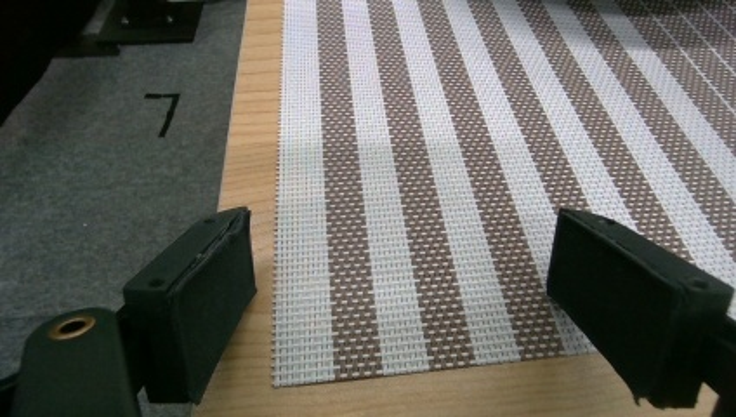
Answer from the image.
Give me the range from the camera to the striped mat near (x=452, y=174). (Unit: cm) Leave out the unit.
12.0
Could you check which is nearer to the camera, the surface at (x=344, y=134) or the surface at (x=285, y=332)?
surface at (x=285, y=332)
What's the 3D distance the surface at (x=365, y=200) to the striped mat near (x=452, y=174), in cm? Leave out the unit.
2.9
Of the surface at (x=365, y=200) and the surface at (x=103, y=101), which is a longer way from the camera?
surface at (x=103, y=101)
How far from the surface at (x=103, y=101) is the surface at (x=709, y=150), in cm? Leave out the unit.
126.3
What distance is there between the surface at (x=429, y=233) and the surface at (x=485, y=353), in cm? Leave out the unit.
3.5
